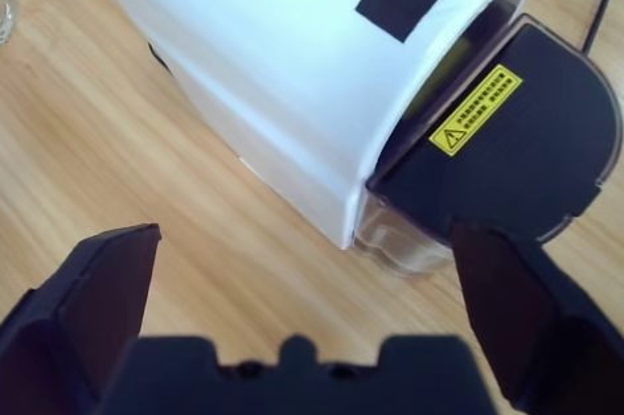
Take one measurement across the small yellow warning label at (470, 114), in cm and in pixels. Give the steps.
Real span ≈ 4.5 cm
Edge pixels: (440, 147), (510, 73)
Span in pixels = √((510 − 440)² + (147 − 73)²) = 102 px
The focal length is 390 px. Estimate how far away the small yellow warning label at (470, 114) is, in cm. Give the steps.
Depth = focal length × real span / span in pixels = 390 × 4.5 / 102 = 17.2 cm
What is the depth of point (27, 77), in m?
0.390
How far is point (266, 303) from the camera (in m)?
0.330
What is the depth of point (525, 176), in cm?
16.0
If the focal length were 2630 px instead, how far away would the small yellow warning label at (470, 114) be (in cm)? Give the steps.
Depth = focal length × real span / span in pixels = 2630 × 4.5 / 102 = 116.0 cm
